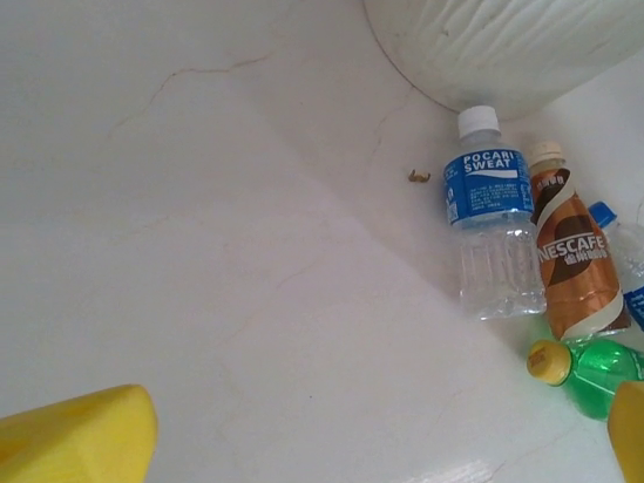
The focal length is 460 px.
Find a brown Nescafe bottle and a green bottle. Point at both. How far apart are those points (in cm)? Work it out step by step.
Brown Nescafe bottle: pixel (573, 262), depth ≈ 34.3 cm
Green bottle: pixel (614, 372), depth ≈ 33.1 cm
Offset across the image ≈ 8.3 cm
Depth offset = 34.3 - 33.1 = 1.2 cm
Distance = √(offset across the image² + depth offset²) = √(8.3² + 1.2²) = 8.4 cm
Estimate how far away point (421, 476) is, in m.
0.324
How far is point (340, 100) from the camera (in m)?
0.365
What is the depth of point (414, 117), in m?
0.384
